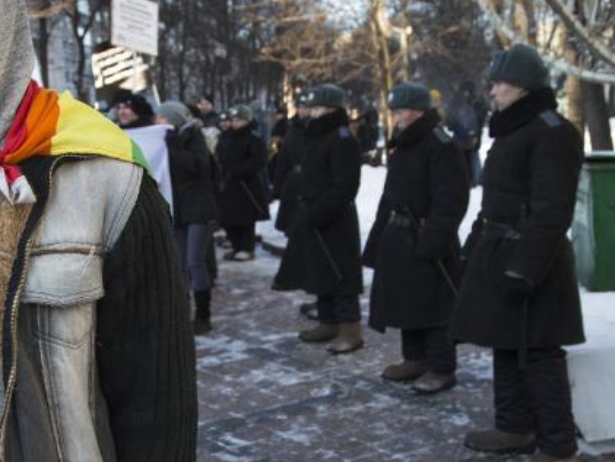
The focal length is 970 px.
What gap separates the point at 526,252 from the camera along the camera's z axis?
471cm

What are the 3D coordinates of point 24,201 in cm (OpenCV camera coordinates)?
(-43, -5, 144)

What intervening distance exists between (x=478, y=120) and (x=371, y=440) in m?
16.5

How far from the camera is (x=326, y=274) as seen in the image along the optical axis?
761 centimetres

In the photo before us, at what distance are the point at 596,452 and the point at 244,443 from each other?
187 cm

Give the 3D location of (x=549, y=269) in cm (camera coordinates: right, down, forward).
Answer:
(116, 19, 479)

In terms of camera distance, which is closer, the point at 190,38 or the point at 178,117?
the point at 178,117

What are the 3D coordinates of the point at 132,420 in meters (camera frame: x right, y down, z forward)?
(-0.28, 0.30, 1.51)

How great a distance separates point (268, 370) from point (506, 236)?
2.63 metres

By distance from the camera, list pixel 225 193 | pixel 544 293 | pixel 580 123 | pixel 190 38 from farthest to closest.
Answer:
1. pixel 190 38
2. pixel 580 123
3. pixel 225 193
4. pixel 544 293

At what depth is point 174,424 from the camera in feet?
5.00

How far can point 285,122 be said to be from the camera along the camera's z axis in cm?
1771

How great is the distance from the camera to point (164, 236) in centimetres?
155

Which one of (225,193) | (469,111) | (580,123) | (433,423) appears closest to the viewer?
(433,423)

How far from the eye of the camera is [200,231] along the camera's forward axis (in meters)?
8.52

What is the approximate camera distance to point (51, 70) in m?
40.4

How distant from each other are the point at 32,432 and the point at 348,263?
624cm

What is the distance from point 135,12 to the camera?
10.7m

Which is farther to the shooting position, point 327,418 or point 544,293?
point 327,418

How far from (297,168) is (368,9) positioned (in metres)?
20.4

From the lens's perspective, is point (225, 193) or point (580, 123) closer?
point (225, 193)

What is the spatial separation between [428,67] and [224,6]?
28.6 feet

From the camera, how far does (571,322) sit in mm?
4817
